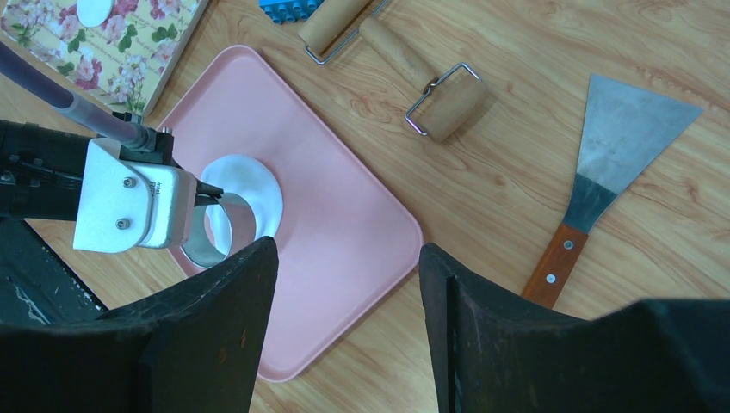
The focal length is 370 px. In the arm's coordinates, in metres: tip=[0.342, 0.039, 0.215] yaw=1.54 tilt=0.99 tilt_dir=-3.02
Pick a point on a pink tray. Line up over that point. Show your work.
Pink tray: at (348, 237)
Where the gripper would land: (408, 243)
Gap right in the image ≈ -0.057 m
Gap up in the image ≈ 0.006 m
Image right, in the arm's axes = (cos(yaw), sin(yaw)) = (cos(1.54), sin(1.54)) = (0.031, 1.000)
Image up, in the arm's axes = (-sin(yaw), cos(yaw)) = (-1.000, 0.031)
Move = gap right × image right + gap up × image up = -0.057 × (0.031, 1.000) + 0.006 × (-1.000, 0.031) = (-0.008, -0.057) m
Goal = tip + move = (0.342, 0.039) + (-0.008, -0.057) = (0.334, -0.018) m
Length of the move = √((-0.008)² + (-0.057)²) = 0.058 m
Lined up to begin with (within 0.02 m)? 0.058 ≥ 0.02, so no
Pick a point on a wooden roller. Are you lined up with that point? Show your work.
Wooden roller: at (381, 38)
Where the gripper would land: (408, 243)
Gap right in the image ≈ -0.018 m
Gap up in the image ≈ 0.189 m
Image right, in the arm's axes = (cos(yaw), sin(yaw)) = (cos(1.54), sin(1.54)) = (0.031, 1.000)
Image up, in the arm's axes = (-sin(yaw), cos(yaw)) = (-1.000, 0.031)
Move = gap right × image right + gap up × image up = -0.018 × (0.031, 1.000) + 0.189 × (-1.000, 0.031) = (-0.190, -0.012) m
Goal = tip + move = (0.342, 0.039) + (-0.190, -0.012) = (0.152, 0.027) m
Length of the move = √((-0.190)² + (-0.012)²) = 0.190 m
Lined up (within 0.02 m)? 0.190 ≥ 0.02, so no
